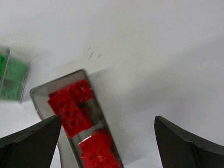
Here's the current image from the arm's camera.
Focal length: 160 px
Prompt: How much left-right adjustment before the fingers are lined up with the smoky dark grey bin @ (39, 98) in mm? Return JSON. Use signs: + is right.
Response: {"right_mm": -124}

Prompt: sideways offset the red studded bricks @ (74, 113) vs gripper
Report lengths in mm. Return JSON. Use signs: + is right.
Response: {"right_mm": -51}

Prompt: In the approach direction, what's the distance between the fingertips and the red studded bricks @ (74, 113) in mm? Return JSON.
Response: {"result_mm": 55}

